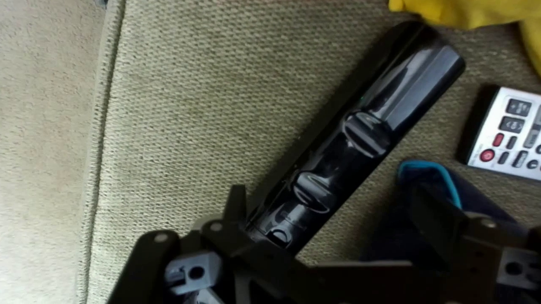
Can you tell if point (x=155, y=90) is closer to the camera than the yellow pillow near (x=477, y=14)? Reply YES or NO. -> NO
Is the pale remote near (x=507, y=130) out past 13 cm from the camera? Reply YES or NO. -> YES
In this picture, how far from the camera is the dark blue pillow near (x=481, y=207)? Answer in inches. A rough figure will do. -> around 7 in
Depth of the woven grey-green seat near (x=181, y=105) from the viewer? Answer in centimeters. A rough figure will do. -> around 19 cm
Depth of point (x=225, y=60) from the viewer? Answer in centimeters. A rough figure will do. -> around 18 cm
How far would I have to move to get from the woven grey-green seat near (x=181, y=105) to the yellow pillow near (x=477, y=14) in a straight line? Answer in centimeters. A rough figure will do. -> around 17 cm
